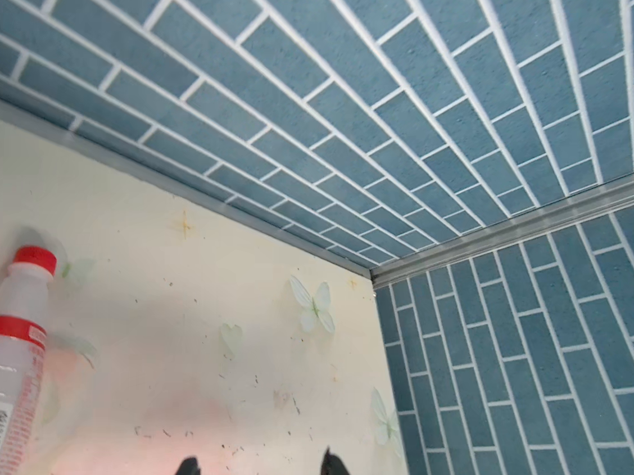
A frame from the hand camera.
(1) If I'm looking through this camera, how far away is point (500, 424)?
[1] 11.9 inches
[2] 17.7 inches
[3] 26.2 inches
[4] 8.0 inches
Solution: [3]
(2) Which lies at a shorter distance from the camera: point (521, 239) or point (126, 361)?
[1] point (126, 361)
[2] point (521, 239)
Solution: [1]
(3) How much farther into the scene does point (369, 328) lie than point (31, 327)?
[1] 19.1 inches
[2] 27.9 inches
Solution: [1]
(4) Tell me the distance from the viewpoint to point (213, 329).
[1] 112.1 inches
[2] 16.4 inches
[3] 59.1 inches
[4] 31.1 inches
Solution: [2]
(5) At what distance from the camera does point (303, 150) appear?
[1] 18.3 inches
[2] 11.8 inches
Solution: [1]
